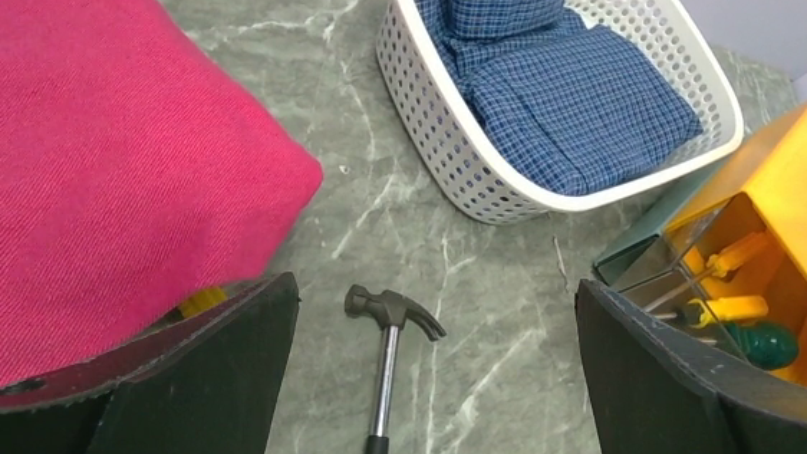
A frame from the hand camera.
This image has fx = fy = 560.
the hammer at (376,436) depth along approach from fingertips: 2.6 cm
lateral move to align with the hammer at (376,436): left by 4.0 cm
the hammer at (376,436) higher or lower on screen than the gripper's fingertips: lower
